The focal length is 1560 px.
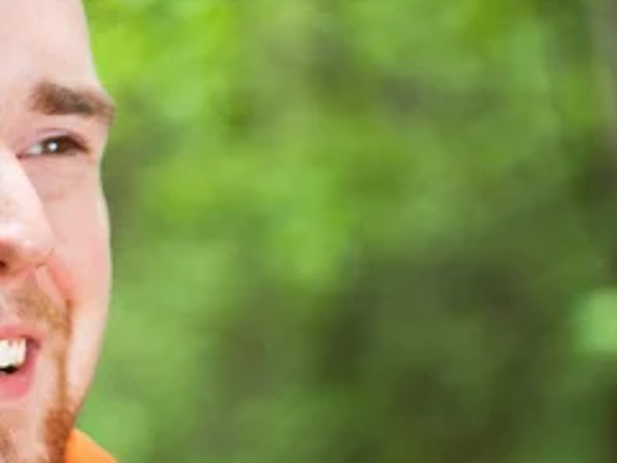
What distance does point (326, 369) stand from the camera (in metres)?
10.7

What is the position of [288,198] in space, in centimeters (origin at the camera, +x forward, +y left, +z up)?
(795, 11, 17)

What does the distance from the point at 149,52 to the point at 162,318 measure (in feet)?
10.8

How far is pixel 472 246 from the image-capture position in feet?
33.8

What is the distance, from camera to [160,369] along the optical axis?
938 centimetres

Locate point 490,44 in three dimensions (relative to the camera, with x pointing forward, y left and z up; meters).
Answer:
(7.97, -0.91, 0.94)

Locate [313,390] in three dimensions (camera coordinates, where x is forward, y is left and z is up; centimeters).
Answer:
(1014, -3, -103)

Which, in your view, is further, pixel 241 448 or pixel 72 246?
pixel 241 448

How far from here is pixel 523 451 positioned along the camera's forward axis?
416 inches

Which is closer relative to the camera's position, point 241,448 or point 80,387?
point 80,387

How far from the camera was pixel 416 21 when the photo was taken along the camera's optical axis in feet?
27.9

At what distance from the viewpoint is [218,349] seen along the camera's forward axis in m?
10.3

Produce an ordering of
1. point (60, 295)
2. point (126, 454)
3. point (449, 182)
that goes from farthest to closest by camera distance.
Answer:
point (449, 182), point (126, 454), point (60, 295)

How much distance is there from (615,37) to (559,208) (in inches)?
169

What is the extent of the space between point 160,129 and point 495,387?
12.9 feet

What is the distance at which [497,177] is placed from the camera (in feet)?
32.0

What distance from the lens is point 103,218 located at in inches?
71.3

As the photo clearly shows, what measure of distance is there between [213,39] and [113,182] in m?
2.75

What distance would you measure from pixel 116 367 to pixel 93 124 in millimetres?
7566

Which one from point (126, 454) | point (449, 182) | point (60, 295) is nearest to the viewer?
point (60, 295)

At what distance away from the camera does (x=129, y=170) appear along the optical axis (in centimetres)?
881

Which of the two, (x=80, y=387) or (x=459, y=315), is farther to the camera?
(x=459, y=315)

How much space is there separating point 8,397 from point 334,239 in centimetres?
616
